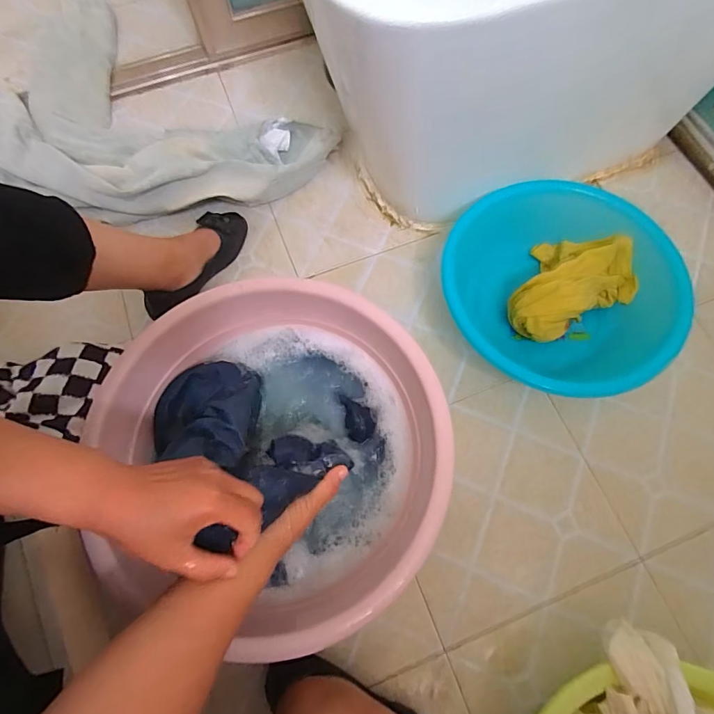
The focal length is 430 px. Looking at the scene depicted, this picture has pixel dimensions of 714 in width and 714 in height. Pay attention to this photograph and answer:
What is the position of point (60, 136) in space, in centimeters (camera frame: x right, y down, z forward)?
(-52.6, -39.2, 76.3)

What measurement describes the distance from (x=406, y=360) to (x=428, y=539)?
0.206 m

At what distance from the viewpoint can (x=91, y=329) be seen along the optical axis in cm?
76.2

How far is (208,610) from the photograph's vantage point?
0.331m

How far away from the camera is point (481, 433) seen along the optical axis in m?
0.647

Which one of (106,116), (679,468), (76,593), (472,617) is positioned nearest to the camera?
(76,593)

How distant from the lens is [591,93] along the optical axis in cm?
63.0

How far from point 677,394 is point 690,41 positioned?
50.3cm

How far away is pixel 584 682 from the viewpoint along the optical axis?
46.4cm

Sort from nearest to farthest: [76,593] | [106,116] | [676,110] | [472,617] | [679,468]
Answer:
[76,593]
[472,617]
[679,468]
[676,110]
[106,116]

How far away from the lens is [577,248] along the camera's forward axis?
2.418 feet

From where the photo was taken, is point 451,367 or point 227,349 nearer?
point 227,349

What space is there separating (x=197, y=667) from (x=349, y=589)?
0.195m

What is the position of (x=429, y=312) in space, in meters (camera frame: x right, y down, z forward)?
(0.124, -0.076, 0.736)

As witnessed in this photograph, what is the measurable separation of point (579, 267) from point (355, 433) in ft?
1.430

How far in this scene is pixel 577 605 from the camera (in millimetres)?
585

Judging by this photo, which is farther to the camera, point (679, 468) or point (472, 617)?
point (679, 468)

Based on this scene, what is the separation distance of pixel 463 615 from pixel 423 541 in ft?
0.671

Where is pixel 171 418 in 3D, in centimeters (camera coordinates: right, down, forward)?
(-23.7, 7.9, 55.1)

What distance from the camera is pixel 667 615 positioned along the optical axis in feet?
1.900

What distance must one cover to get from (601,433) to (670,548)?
0.585 feet

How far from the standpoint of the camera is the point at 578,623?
0.580 metres

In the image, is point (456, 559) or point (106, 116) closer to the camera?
point (456, 559)
